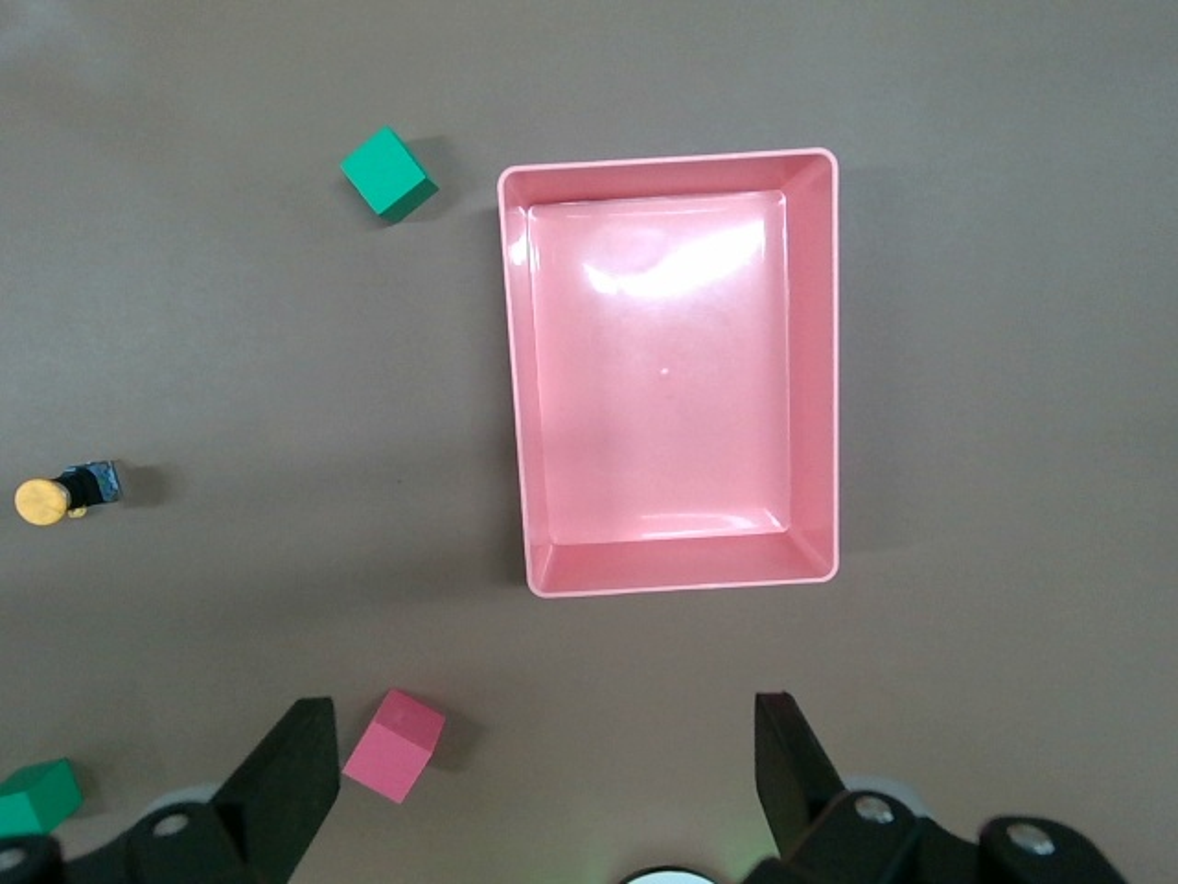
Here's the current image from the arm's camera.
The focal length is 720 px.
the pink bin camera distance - 609 mm
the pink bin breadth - 252 mm
